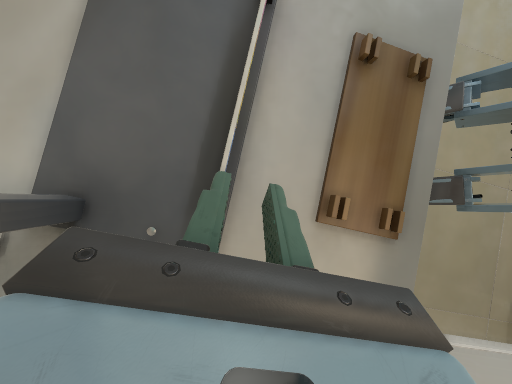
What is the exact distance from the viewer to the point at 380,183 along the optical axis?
0.241 m

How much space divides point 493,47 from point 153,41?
2121 mm

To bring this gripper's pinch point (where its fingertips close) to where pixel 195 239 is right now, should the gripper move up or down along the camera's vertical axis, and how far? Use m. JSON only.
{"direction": "down", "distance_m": 0.020}

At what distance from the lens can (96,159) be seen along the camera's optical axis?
0.635 feet

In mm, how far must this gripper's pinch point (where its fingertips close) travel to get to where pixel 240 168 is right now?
74

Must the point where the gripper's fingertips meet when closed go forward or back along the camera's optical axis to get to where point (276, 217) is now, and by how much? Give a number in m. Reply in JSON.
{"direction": "back", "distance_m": 0.038}

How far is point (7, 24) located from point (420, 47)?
0.433 meters

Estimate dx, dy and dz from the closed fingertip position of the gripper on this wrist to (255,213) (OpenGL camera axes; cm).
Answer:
(0.6, -2.4, -7.1)

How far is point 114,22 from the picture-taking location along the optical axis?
0.199m

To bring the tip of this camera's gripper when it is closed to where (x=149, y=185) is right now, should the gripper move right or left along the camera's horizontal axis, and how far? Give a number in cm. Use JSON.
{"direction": "left", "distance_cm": 9.4}

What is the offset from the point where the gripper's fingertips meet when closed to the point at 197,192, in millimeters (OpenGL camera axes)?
(-51, -2, -54)

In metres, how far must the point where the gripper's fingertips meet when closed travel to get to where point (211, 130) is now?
0.091

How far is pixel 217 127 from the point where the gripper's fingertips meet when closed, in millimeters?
92

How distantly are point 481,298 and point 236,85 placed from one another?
1902 millimetres

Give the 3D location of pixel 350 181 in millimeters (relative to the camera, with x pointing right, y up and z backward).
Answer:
(104, 12, -235)

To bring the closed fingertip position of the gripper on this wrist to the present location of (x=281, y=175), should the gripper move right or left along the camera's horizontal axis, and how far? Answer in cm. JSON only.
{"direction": "right", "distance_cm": 3.4}

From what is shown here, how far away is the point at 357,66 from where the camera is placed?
24.0cm

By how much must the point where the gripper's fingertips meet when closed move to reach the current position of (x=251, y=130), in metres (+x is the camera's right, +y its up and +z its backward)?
(0.001, 0.064, -0.072)

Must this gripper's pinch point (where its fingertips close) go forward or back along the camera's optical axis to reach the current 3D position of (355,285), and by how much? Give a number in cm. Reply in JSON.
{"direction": "back", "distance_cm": 8.3}

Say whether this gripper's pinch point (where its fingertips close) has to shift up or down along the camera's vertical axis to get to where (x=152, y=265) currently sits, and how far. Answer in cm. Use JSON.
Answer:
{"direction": "down", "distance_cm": 2.0}
